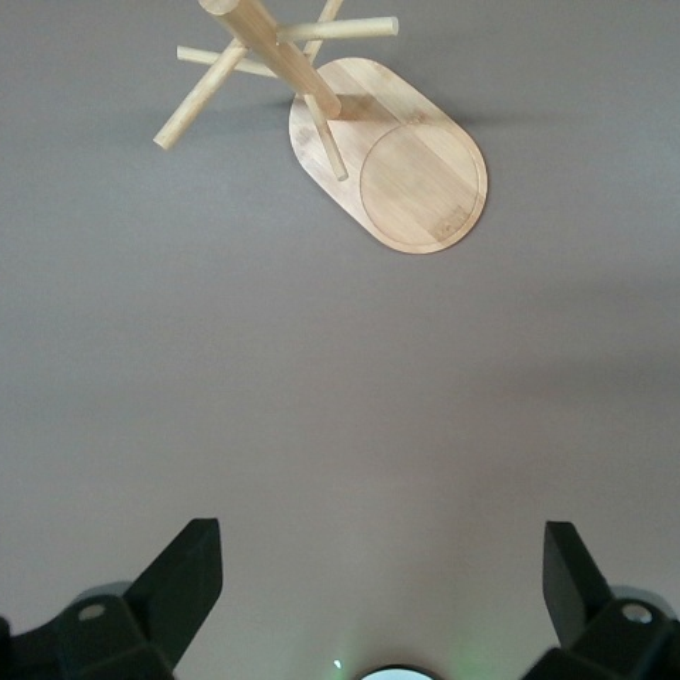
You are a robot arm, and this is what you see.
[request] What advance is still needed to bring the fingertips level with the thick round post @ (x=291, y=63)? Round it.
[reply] Approx. 9 inches.
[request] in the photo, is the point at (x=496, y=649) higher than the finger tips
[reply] No.
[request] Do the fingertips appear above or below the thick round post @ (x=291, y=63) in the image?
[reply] In the image, the fingertips are below the thick round post @ (x=291, y=63).
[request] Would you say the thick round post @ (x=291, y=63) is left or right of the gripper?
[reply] Going by the photo, left.
